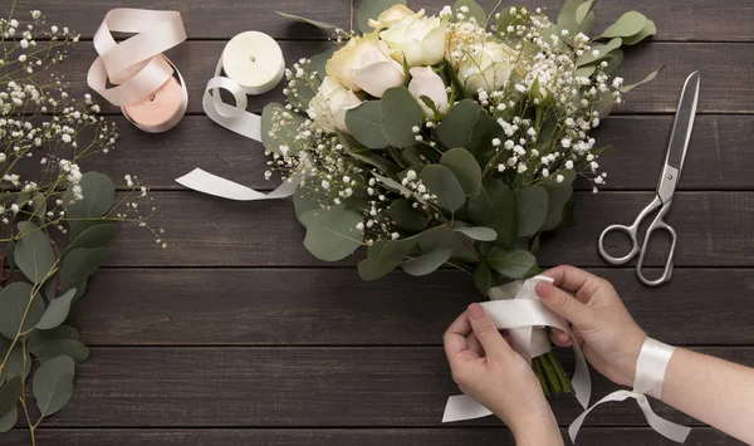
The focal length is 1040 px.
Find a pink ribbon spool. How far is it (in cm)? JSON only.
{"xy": [141, 67], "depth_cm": 103.4}
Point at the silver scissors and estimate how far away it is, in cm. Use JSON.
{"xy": [661, 190], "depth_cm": 102.1}
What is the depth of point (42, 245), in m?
1.020
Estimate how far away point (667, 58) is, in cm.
105.3
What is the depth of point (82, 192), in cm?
102.0
